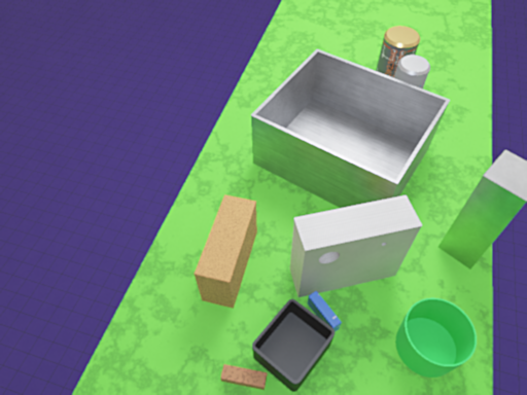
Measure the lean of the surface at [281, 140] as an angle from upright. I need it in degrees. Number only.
0
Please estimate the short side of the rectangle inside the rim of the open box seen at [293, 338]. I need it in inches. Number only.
2.6
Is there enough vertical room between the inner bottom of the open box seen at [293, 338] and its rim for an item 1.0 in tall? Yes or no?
Yes
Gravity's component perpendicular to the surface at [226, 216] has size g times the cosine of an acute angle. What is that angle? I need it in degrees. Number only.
0
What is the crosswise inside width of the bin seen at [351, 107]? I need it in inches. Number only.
7.8
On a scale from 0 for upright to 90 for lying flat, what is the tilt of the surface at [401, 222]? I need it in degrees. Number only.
90
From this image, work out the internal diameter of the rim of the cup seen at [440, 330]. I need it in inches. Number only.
3.2
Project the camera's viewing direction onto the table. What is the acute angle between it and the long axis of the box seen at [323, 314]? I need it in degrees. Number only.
33
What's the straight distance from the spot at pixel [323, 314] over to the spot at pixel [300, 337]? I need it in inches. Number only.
1.8
